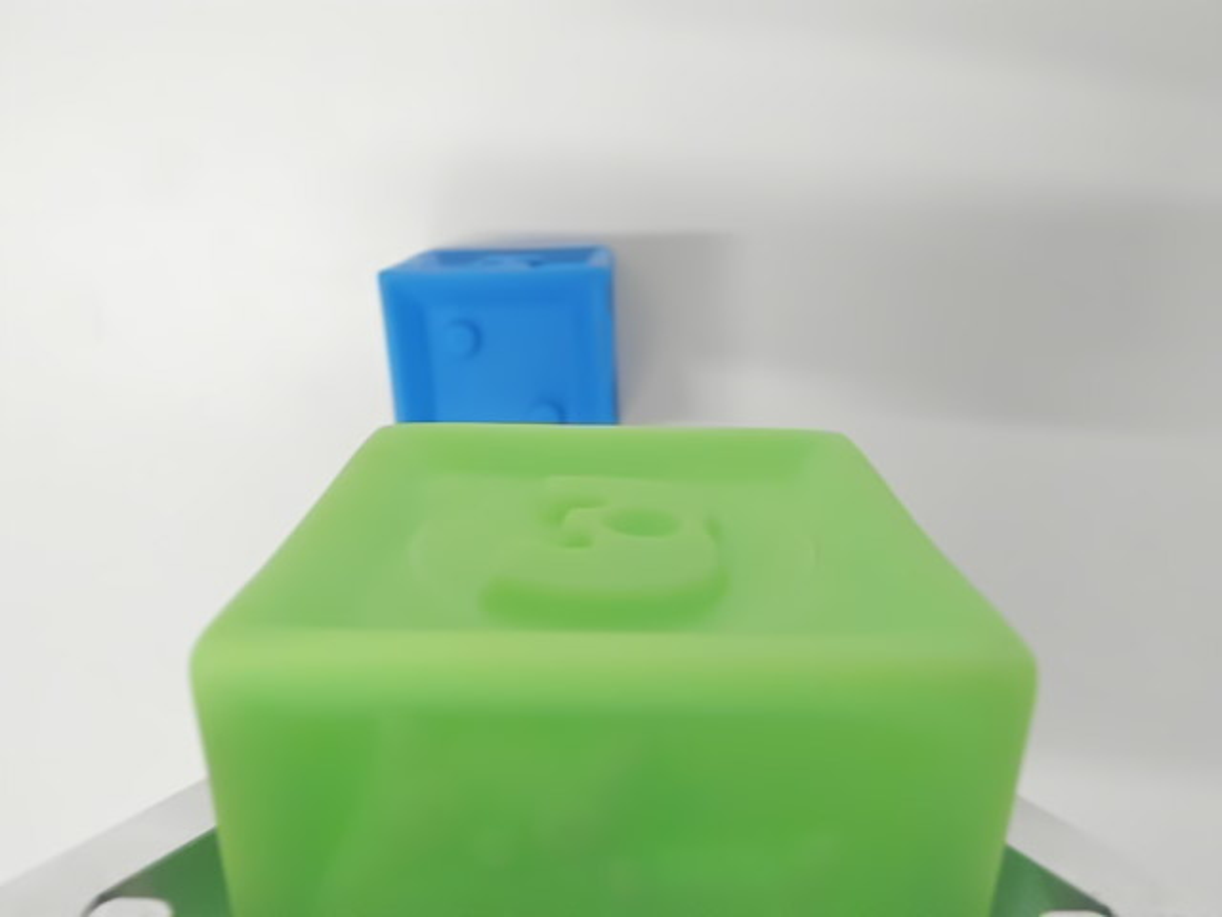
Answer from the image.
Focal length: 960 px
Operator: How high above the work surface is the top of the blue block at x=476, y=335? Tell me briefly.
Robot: Its top is 49 mm up.
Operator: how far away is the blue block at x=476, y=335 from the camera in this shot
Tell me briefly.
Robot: I'd say 234 mm.
